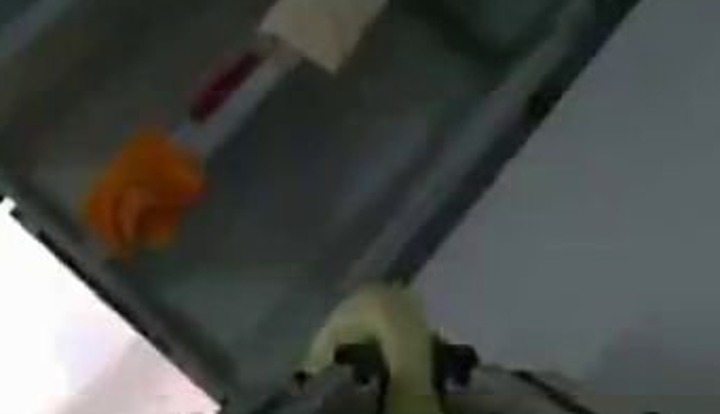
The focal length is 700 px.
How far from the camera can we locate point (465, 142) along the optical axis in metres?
1.295

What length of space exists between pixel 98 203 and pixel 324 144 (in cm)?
60.1

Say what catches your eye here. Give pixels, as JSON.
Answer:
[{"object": "green fabric", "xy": [398, 358]}]

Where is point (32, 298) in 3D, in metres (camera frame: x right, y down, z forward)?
(-0.757, 0.212, 1.615)

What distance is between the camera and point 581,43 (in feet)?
4.551

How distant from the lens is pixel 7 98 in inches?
50.45

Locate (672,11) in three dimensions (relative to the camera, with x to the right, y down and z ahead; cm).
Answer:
(29.0, -18.1, 63.8)

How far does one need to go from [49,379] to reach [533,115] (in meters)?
1.292

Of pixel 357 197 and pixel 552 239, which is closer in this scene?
pixel 552 239

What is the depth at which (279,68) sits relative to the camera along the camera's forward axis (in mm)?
1216

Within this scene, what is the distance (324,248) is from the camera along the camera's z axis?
1.561 meters

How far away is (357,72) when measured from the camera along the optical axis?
162.2 centimetres

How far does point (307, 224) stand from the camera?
5.130 feet

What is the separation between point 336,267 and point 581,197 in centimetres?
91.5

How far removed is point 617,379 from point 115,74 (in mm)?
1430

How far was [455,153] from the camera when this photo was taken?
127.8 centimetres

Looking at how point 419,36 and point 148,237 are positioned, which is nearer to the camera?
point 148,237

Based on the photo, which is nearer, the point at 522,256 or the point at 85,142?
the point at 522,256
